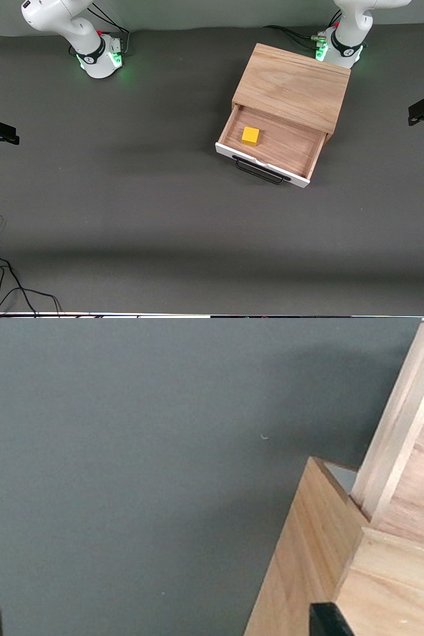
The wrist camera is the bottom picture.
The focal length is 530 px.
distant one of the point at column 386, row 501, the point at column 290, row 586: The point at column 290, row 586
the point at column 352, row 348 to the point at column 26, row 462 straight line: 38.6 cm
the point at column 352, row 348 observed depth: 56.4 cm
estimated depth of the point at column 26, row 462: 59.8 cm
